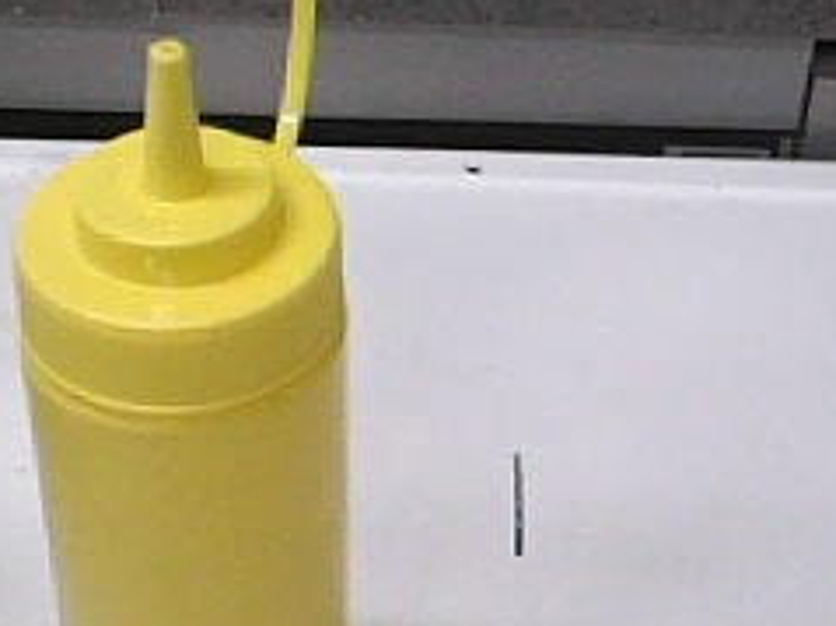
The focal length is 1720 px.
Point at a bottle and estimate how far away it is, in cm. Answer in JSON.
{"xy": [190, 547], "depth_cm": 32.4}
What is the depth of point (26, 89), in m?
0.597
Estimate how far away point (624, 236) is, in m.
0.575
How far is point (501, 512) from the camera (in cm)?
47.8
